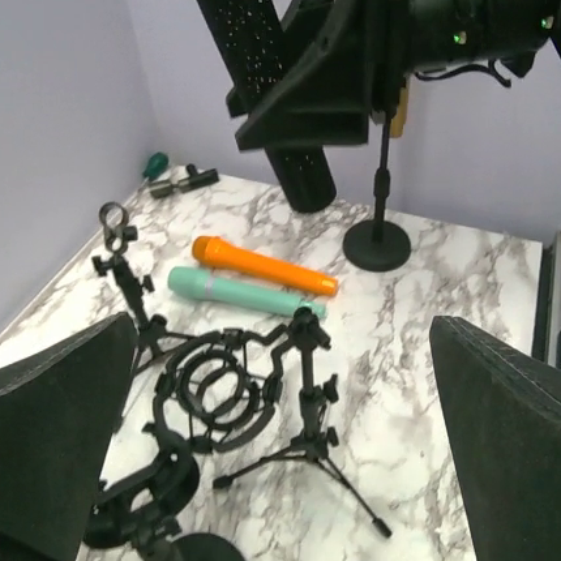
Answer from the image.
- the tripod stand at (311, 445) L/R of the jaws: Right
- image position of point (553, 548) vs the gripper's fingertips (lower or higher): Lower
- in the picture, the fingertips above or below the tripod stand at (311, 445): Above
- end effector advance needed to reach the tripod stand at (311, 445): 11.8 centimeters
